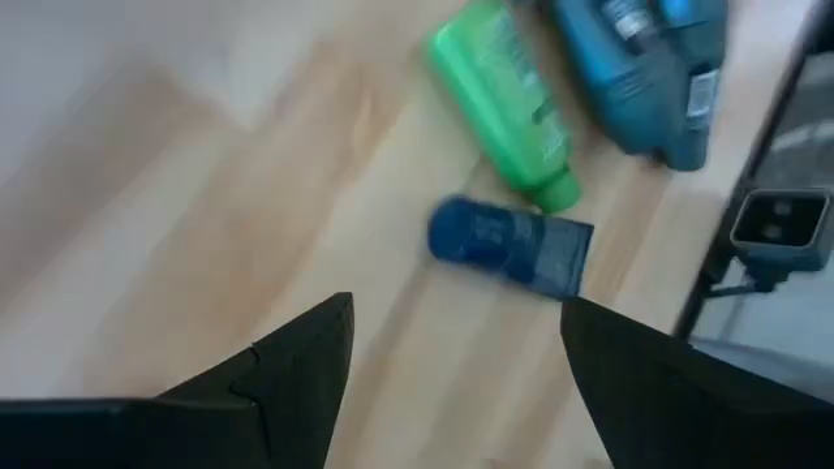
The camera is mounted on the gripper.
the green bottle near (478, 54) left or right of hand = Right.
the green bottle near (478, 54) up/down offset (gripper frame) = 6.7 centimeters up.
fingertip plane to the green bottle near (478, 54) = 8.6 centimeters.
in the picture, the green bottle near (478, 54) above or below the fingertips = Above.
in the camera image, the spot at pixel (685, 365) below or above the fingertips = Below.
